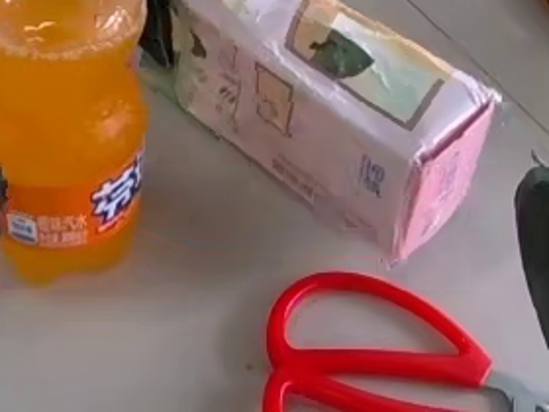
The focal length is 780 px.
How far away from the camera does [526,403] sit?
0.281 meters

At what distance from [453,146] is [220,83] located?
4.00 inches

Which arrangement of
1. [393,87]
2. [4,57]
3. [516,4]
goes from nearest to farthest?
[4,57]
[393,87]
[516,4]

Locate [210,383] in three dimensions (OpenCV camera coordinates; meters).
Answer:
(-0.022, 0.059, 0.266)

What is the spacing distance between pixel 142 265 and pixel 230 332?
0.042m

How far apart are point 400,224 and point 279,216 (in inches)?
2.16

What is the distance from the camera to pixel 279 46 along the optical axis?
0.291 m

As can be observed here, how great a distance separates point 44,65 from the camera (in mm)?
214

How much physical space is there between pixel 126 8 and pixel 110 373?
122 mm

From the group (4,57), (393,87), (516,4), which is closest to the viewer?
(4,57)

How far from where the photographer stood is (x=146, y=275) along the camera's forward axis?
28.8 cm

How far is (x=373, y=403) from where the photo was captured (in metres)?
0.265

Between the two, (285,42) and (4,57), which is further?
(285,42)

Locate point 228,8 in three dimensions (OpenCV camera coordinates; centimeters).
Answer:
(-1.8, -7.8, 30.0)

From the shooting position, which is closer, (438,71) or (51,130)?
(51,130)

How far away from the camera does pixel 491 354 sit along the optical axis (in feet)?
0.955

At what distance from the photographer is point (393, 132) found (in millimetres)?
267

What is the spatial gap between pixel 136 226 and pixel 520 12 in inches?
10.28

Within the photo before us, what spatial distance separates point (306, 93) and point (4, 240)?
121 mm

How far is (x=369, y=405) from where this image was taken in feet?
0.868

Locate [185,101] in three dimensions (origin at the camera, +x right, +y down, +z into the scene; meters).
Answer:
(-0.040, -0.047, 0.343)

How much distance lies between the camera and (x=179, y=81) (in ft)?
1.116

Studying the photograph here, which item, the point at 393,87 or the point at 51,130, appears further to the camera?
the point at 393,87
